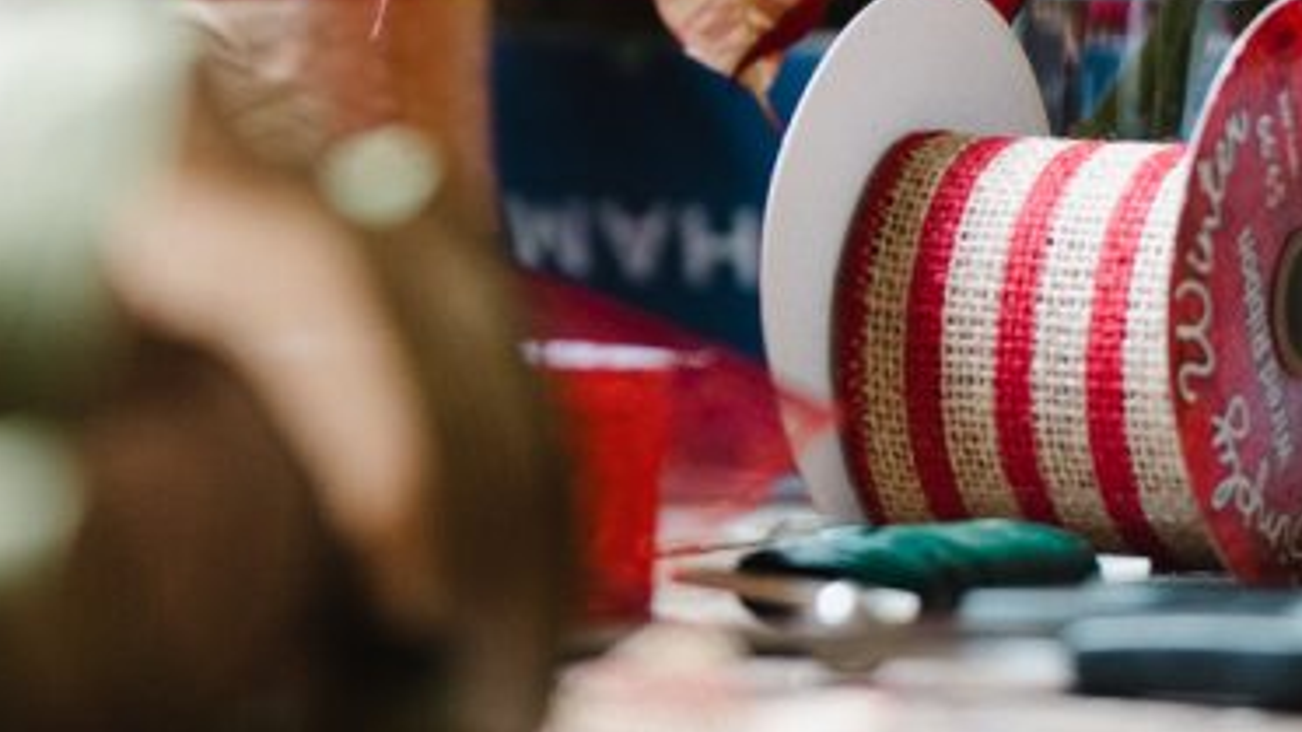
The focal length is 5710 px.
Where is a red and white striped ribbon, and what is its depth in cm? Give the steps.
Location: (1020, 341)
Endpoints: (967, 138), (1086, 537)
Apparent size = √((1086 - 967)² + (537 - 138)²) = 416 px
True size ≈ 7.0 cm
Depth = focal length × true size / apparent size = 5710 × 7.0 / 416 = 96.1 cm
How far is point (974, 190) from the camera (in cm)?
96.9
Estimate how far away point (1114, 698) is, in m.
0.81
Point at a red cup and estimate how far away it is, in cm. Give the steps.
Location: (614, 467)
Endpoints: (607, 341), (617, 621)
Apparent size = √((617 - 607)² + (621 - 341)²) = 280 px
True size ≈ 4.4 cm
Depth = focal length × true size / apparent size = 5710 × 4.4 / 280 = 89.7 cm
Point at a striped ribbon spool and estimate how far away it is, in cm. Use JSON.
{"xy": [1104, 295], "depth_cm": 93.9}
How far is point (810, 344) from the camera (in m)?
0.98
